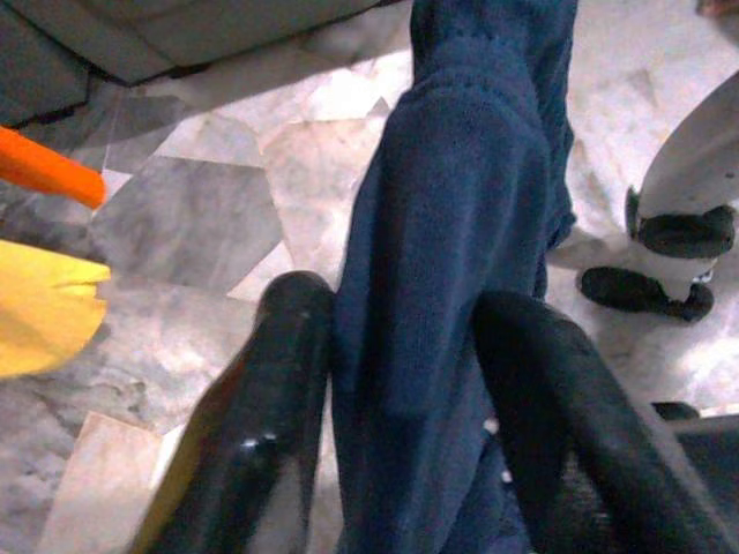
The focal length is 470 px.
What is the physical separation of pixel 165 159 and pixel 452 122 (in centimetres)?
117.0

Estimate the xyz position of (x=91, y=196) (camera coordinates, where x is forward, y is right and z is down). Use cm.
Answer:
(107.1, -64.2, -18.6)

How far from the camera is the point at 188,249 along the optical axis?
1015 millimetres

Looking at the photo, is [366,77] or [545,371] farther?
[366,77]

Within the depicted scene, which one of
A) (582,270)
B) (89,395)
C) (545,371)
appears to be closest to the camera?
(545,371)

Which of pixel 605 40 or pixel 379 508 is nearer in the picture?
pixel 379 508

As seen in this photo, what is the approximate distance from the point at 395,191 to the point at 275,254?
35.44 inches

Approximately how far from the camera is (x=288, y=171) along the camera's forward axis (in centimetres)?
101.5

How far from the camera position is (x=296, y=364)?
0.215 ft

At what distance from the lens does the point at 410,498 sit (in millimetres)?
92

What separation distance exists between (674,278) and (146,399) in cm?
94.8

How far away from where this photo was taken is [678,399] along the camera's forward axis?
0.694m

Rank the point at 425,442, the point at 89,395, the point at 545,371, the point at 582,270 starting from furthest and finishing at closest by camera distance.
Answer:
the point at 89,395, the point at 582,270, the point at 425,442, the point at 545,371

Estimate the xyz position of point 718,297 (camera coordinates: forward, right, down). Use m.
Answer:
(0.721, 0.541, 0.031)

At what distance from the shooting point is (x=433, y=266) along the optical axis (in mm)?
79

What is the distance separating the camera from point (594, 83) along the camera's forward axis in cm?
91.0

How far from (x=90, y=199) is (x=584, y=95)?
3.580 ft

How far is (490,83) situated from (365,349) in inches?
2.25

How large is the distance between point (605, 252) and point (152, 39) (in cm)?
101.3

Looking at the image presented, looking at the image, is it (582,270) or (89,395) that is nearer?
(582,270)

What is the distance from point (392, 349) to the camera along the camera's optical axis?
0.082m

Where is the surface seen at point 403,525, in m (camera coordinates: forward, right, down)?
(0.093, 0.006, 0.050)

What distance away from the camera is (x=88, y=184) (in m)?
1.038
